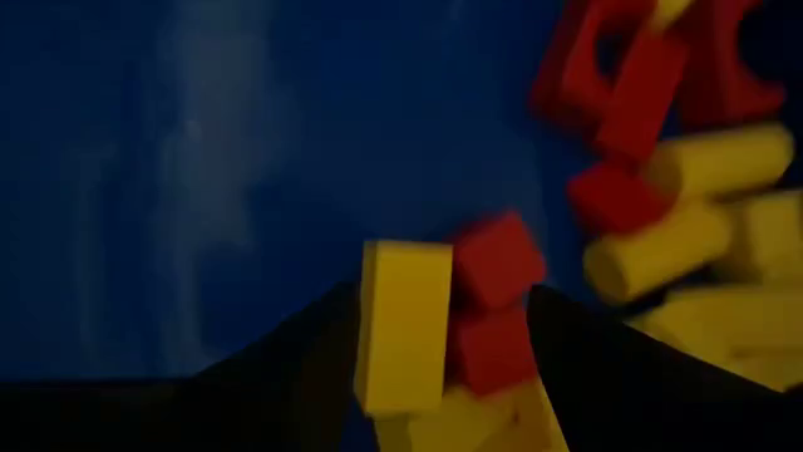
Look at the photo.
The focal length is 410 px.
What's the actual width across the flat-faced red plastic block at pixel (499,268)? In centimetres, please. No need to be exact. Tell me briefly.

Roughly 3 centimeters.

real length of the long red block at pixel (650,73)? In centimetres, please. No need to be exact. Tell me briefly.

Around 6 centimeters long.

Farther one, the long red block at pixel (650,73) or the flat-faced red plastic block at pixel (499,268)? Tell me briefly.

It's the long red block.

